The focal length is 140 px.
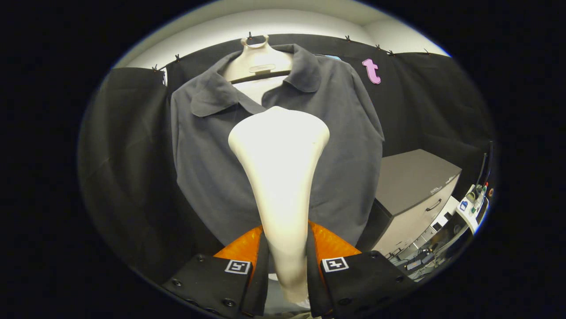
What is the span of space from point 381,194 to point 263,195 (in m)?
0.401

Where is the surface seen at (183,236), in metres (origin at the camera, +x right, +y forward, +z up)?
(-0.689, 0.660, -0.544)

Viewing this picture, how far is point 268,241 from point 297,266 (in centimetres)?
4.1

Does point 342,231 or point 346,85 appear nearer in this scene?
point 346,85

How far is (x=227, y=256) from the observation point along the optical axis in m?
0.074

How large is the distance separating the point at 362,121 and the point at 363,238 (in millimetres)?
455

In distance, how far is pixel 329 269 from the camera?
57 mm

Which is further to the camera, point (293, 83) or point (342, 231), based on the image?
point (342, 231)

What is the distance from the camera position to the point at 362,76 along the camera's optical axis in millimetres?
844

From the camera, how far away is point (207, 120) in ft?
0.749

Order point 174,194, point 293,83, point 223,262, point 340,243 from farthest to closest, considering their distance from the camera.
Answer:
1. point 174,194
2. point 293,83
3. point 340,243
4. point 223,262

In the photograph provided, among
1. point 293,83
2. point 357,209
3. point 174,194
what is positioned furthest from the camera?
point 174,194

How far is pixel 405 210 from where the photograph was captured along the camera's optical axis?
27.5cm

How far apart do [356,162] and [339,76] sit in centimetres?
22.5

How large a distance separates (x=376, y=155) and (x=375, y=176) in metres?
0.058

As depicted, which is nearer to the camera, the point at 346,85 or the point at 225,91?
the point at 225,91

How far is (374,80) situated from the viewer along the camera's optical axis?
86.1cm

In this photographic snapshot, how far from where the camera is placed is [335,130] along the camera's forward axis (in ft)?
0.894

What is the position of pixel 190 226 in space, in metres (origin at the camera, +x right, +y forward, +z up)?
(-0.696, 0.784, -0.501)

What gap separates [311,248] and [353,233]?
0.358 m

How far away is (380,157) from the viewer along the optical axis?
11.53 inches

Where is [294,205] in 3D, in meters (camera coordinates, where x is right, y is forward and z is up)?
(0.006, 0.110, -0.036)

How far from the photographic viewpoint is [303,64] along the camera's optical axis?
0.644ft
